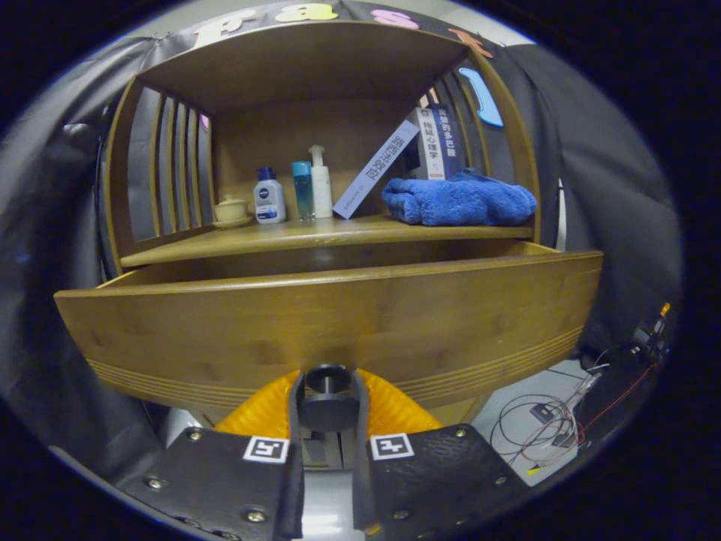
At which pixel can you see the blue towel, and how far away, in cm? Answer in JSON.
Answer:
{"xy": [458, 199], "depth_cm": 23.7}

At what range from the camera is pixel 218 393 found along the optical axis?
5.54 inches

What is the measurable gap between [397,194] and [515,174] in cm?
17.2

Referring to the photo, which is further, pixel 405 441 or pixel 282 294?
pixel 282 294

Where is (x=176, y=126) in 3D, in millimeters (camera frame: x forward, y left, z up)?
(288, 336, 329)

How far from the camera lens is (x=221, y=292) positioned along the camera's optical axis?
0.415 feet

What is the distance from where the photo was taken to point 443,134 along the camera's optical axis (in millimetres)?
365

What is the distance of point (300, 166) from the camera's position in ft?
1.422

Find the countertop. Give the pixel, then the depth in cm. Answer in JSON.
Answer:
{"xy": [294, 235], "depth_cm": 23.5}

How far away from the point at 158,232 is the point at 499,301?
459 millimetres

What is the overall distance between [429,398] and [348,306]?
0.373 feet

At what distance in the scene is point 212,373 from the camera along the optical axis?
13.8 cm

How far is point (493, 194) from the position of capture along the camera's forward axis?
0.233 m

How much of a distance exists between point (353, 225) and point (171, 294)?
22.9cm

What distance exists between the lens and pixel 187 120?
1.049 ft

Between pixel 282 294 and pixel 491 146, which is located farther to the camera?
pixel 491 146

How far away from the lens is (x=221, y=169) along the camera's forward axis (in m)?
0.487

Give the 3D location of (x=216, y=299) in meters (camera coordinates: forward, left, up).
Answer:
(0.127, 0.085, -0.019)

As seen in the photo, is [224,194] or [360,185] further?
[224,194]
